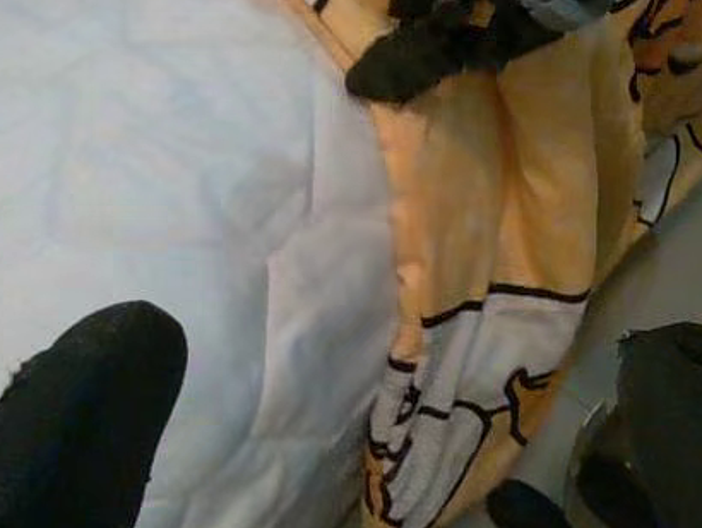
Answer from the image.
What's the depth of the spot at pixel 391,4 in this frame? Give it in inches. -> 13.4 in
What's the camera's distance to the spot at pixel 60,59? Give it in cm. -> 34.3 cm
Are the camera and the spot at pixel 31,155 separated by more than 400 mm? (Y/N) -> N
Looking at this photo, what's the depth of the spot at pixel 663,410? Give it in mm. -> 88 mm
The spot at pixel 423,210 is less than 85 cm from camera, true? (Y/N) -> Y
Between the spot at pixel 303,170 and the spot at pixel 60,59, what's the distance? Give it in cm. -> 13.3 cm
